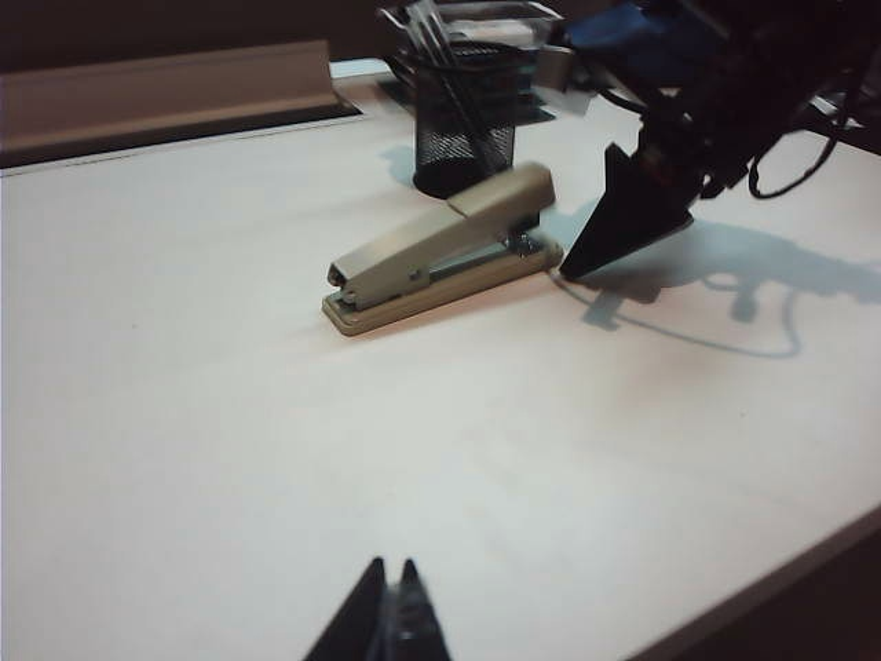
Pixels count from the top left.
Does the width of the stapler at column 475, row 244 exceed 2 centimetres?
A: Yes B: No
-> A: Yes
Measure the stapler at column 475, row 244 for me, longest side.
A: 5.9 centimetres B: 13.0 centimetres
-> B: 13.0 centimetres
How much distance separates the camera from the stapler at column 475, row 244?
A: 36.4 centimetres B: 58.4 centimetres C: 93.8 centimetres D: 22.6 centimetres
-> A: 36.4 centimetres
